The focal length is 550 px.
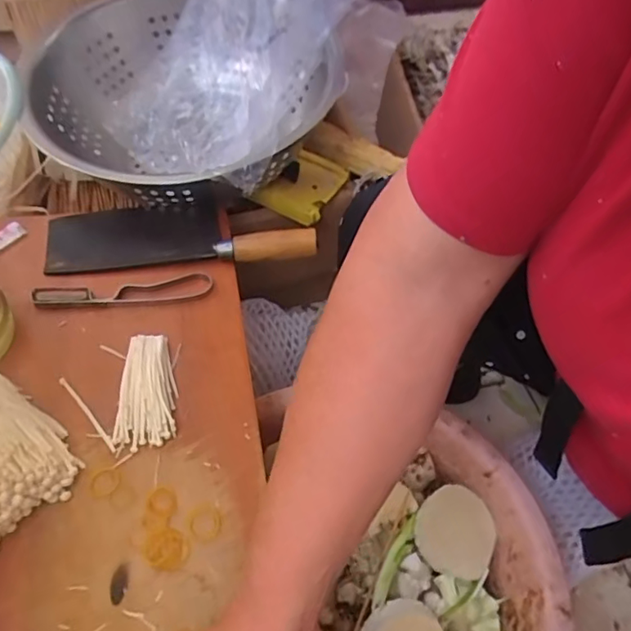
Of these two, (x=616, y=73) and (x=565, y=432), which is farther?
(x=565, y=432)

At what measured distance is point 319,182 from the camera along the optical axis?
27.67 inches

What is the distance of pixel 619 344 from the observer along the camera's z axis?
21.6 cm

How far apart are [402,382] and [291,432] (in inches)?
2.77

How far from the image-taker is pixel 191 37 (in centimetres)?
71.2

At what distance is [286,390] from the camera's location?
61.1 centimetres

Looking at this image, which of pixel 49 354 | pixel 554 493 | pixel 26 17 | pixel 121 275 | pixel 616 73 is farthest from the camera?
pixel 26 17

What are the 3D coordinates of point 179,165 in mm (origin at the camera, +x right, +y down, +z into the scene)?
(-175, -193, 702)

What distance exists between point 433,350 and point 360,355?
4.1 cm

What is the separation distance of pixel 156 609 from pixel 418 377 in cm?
25.3

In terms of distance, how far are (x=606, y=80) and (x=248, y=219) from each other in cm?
52.8

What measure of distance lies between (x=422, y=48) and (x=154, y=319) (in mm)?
662

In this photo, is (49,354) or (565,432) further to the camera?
(49,354)

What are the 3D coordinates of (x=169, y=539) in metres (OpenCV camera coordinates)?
(-0.108, 0.166, 0.404)

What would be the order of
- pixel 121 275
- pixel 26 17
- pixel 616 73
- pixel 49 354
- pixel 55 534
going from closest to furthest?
1. pixel 616 73
2. pixel 55 534
3. pixel 49 354
4. pixel 121 275
5. pixel 26 17

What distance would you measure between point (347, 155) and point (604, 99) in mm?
540

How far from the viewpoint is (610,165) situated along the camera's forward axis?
0.21 meters

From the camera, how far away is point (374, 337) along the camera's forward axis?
11.17 inches

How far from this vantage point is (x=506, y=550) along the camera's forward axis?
560 millimetres

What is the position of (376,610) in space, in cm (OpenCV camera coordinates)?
(5.9, 28.6, 52.9)

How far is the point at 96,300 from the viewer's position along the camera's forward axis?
51.7cm

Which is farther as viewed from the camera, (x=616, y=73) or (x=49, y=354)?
(x=49, y=354)

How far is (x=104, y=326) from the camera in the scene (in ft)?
1.66
